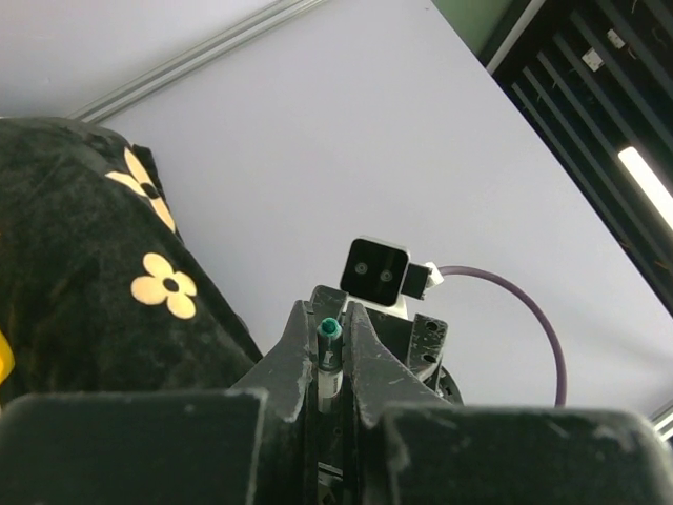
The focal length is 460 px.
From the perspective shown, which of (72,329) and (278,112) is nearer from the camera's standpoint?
(72,329)

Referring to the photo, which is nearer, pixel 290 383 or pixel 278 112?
pixel 290 383

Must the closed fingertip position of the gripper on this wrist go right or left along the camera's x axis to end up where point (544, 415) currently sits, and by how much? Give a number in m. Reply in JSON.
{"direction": "right", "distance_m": 0.016}

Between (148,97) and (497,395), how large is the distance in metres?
0.859

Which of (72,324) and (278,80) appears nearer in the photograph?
(72,324)

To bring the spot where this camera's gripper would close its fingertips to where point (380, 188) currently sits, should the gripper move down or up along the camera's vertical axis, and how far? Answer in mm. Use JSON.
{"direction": "up", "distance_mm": 139}

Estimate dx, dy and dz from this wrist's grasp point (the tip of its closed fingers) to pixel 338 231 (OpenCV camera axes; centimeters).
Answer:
(0.4, -5.7, 69.7)

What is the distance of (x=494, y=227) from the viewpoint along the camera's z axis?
2.799 ft

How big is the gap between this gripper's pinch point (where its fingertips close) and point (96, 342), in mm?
522

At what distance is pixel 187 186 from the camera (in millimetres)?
852

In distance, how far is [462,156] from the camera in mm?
872

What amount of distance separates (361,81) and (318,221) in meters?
0.292

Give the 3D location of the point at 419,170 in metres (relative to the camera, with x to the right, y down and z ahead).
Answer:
(0.156, -0.155, 0.866)

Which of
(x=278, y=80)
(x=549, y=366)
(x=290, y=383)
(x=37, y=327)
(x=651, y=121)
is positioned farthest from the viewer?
(x=651, y=121)

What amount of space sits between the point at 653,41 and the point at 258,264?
199.5cm

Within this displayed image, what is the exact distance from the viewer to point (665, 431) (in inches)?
30.67

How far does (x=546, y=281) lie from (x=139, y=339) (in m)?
0.696

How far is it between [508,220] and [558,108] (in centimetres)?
198.8

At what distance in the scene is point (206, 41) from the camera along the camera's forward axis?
86.0 cm

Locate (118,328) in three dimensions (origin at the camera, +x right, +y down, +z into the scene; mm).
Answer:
(-281, 98, 579)

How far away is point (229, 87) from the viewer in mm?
882

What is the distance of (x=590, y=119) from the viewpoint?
2.301 meters

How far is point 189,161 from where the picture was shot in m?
0.859

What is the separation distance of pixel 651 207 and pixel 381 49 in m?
2.034

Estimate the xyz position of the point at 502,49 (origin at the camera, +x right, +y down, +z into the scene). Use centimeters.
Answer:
(86.5, -105.9, 236.7)

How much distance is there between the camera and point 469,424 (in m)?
0.032

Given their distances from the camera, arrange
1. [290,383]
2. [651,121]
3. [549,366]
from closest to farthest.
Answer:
[290,383], [549,366], [651,121]
